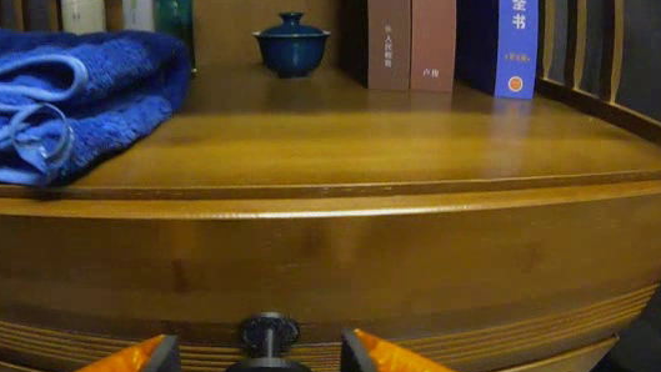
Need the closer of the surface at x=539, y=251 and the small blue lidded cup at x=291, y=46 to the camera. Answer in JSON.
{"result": "surface at x=539, y=251"}
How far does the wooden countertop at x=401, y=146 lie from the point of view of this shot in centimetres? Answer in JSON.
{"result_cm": 20.1}
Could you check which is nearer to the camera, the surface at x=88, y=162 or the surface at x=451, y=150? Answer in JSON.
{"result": "surface at x=88, y=162"}
